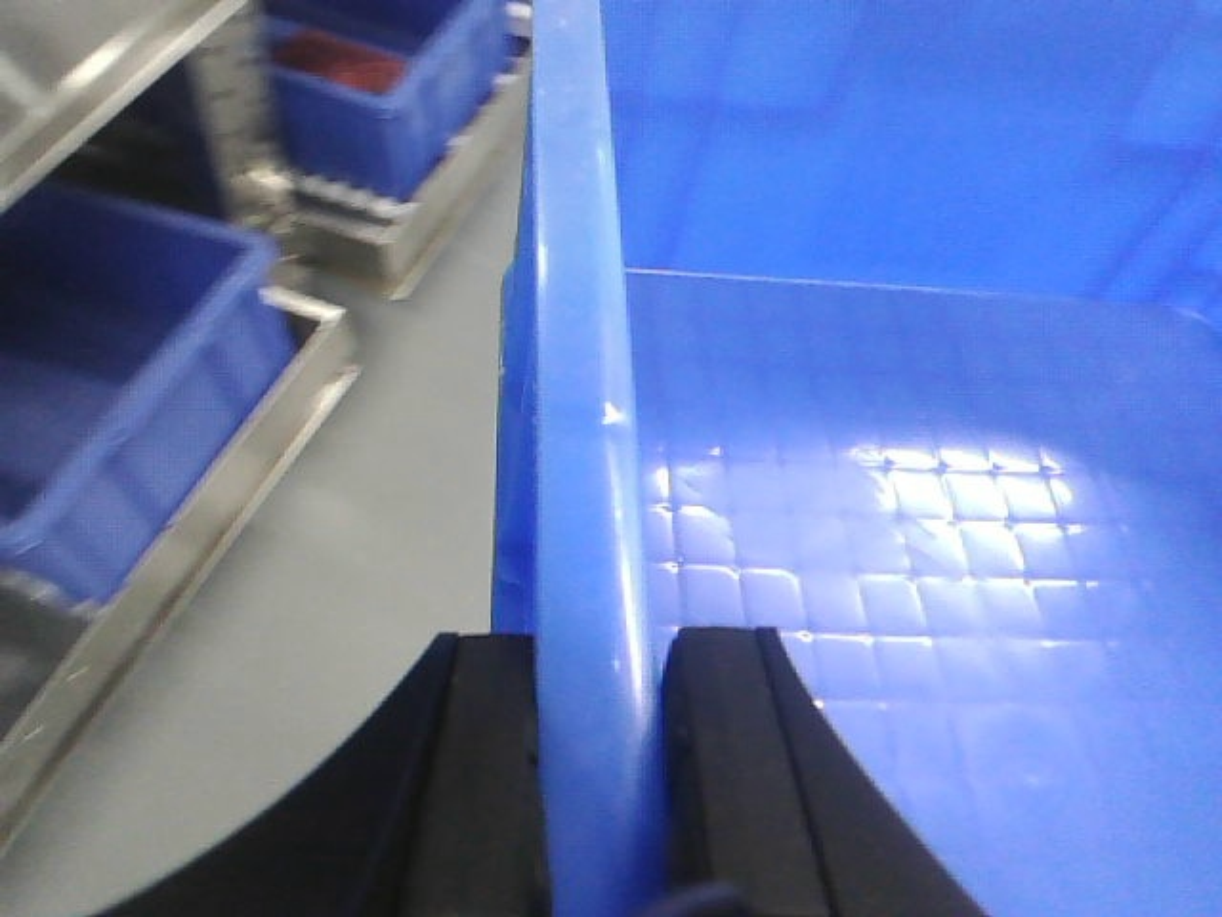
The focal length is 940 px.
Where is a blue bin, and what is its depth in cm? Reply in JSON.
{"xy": [142, 342], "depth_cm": 110.8}
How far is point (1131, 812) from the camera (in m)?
0.278
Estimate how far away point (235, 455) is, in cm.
102.2
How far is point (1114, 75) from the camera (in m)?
0.311
